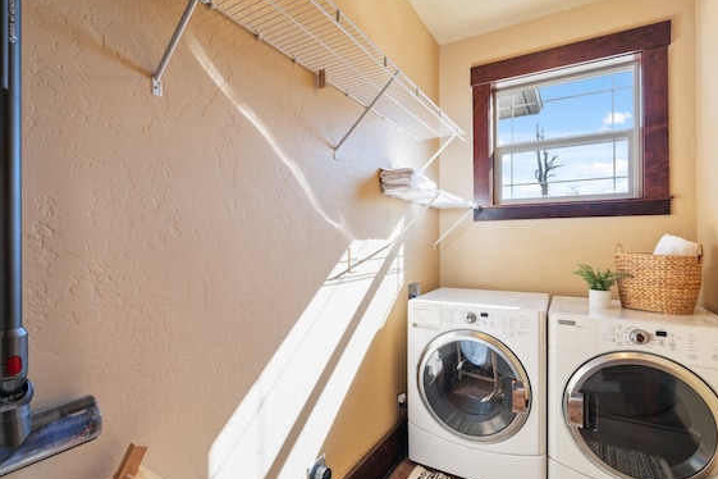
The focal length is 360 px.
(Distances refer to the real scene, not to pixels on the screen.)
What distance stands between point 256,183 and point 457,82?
2.04 meters

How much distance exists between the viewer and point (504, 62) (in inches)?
95.9

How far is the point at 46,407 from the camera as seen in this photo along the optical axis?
2.18 ft

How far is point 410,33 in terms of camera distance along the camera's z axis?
7.23 feet

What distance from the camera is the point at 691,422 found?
1378 mm

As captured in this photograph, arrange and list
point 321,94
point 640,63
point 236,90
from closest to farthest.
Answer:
point 236,90 → point 321,94 → point 640,63

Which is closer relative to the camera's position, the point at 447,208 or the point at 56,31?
the point at 56,31

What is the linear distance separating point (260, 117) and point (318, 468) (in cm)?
128

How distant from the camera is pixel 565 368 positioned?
1.58 meters

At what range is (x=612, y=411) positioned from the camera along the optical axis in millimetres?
1505

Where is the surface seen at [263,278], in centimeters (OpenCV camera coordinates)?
(-31, 13, 115)

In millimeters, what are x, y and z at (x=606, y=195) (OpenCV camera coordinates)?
(1549, -275, 2213)

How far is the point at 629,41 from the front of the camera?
210 cm

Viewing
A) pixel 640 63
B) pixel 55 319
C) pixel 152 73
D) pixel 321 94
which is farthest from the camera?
pixel 640 63

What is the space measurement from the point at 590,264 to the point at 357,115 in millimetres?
1681

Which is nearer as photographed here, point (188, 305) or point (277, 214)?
point (188, 305)

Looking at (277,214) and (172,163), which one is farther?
(277,214)

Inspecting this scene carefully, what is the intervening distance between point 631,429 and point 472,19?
2.46 metres

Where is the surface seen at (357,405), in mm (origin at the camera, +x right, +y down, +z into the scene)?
(-4, 770, 1644)

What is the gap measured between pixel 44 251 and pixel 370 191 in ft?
4.10

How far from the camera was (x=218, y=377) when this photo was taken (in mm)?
998

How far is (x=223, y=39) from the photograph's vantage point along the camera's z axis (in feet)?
3.39

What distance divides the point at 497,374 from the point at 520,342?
20 centimetres
